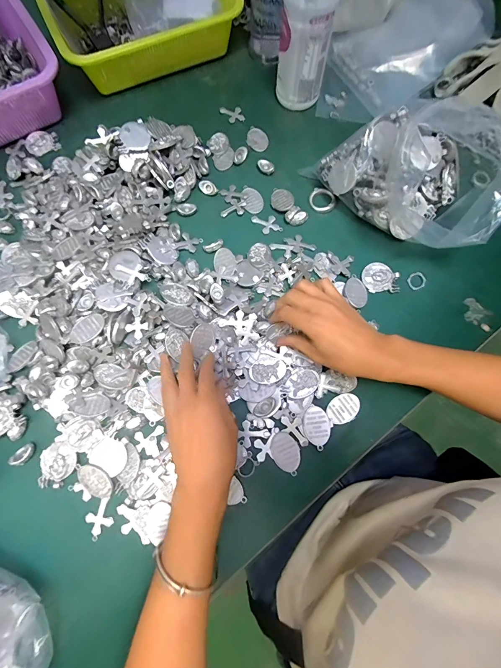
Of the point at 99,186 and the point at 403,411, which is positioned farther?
the point at 99,186

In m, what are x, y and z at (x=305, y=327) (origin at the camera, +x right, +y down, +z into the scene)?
(0.054, -0.006, 0.322)

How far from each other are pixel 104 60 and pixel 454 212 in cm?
52.4

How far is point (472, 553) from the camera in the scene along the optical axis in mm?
201

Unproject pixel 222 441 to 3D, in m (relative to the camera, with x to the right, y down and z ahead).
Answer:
(-0.027, 0.101, 0.306)

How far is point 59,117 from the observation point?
0.475 m

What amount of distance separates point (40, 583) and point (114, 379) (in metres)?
0.212

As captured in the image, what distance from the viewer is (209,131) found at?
1.586ft

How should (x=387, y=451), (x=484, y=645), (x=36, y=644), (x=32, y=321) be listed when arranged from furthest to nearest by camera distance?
1. (x=387, y=451)
2. (x=32, y=321)
3. (x=36, y=644)
4. (x=484, y=645)

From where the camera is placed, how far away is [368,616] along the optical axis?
0.656ft

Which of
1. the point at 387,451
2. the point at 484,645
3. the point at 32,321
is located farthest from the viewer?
the point at 387,451

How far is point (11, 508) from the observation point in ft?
1.128

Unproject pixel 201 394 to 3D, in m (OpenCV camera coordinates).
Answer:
(-0.048, 0.059, 0.319)

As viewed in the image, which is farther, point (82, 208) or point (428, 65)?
point (428, 65)

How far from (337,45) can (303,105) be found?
0.493 ft

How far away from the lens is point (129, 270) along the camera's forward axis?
38.7 cm

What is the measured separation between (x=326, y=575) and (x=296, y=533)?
0.108 metres

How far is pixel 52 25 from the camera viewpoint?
43.4 cm

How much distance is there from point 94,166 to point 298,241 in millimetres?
287

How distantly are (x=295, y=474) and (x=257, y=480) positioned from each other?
0.041m

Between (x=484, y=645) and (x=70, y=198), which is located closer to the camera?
(x=484, y=645)

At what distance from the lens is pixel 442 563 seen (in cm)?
20.4

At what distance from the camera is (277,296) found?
0.411 m
